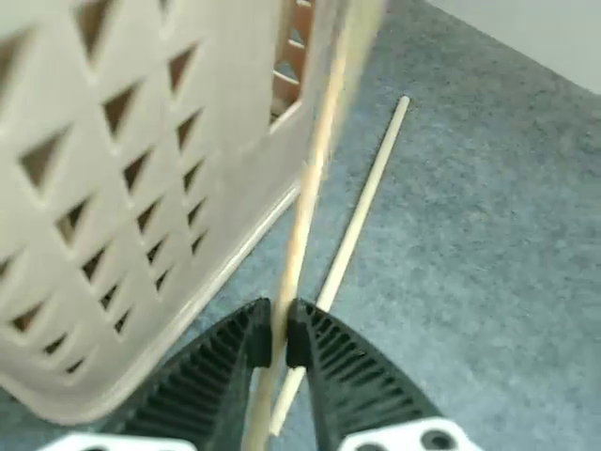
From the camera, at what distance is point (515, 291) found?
0.194 meters

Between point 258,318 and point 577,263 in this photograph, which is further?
point 577,263

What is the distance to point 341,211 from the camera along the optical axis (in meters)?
0.202

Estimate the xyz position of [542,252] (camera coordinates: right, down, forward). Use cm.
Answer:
(11.4, 1.3, 21.0)

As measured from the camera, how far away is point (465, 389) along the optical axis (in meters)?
0.163

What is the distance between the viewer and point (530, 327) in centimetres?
18.4

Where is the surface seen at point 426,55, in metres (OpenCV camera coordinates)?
(0.079, -0.117, 0.293)

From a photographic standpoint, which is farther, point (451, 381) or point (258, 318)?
point (451, 381)

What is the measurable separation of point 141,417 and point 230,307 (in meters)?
0.085

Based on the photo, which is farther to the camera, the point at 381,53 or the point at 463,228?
the point at 381,53

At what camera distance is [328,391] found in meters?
0.090

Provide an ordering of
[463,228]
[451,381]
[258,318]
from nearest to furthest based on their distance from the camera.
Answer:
1. [258,318]
2. [451,381]
3. [463,228]

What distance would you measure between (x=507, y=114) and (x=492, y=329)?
154mm

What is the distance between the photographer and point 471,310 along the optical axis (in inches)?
7.23

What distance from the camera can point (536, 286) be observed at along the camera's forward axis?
0.198m

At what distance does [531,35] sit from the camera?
30.1 cm

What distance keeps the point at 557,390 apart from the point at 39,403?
0.187 metres

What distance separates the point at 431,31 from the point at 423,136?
0.118 metres

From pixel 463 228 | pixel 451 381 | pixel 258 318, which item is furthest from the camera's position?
pixel 463 228

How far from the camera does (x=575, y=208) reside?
0.232 m

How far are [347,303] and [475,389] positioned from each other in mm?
58

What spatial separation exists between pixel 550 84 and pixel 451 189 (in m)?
0.147

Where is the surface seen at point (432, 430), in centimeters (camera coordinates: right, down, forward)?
(2.1, 3.6, 7.5)
